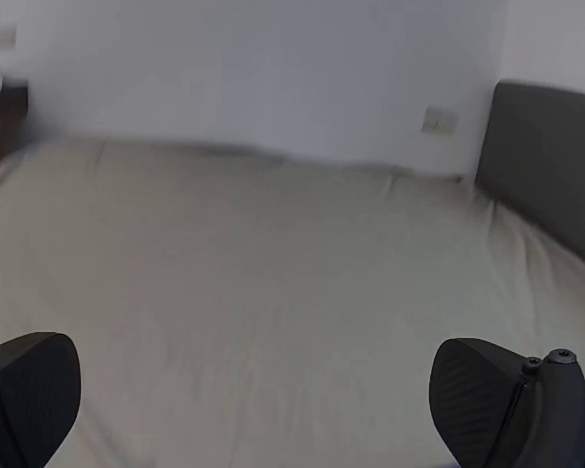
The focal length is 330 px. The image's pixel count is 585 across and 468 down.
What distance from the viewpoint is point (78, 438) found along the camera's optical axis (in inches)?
10.48

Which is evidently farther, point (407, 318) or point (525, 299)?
point (525, 299)

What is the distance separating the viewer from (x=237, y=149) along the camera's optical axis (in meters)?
1.34

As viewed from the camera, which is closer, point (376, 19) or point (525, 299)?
point (525, 299)

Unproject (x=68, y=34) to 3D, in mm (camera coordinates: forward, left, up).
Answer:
(1037, 1010, 874)

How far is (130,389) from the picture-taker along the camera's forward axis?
0.35 metres

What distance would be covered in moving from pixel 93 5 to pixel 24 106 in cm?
61.7

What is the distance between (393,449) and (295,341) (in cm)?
21.2

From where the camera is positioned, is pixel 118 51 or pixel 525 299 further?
pixel 118 51

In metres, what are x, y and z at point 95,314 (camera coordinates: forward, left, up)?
(0.435, 0.295, -0.134)

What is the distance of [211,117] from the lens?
128.4 centimetres

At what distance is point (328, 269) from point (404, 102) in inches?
38.74

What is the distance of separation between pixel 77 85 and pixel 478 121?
74.90 inches

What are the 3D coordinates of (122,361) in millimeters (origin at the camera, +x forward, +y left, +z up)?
(379, 218, -178)

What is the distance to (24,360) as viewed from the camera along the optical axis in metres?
0.06

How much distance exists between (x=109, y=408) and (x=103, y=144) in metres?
1.19

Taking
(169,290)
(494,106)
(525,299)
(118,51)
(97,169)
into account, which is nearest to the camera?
(169,290)

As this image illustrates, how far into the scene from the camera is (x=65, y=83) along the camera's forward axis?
3.763 ft

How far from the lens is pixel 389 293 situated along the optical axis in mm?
613

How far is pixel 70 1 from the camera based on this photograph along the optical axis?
96.2 cm

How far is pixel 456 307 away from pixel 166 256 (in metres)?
0.58

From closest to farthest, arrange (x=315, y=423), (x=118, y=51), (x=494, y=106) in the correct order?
1. (x=315, y=423)
2. (x=118, y=51)
3. (x=494, y=106)

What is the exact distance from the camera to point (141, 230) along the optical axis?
66.6cm
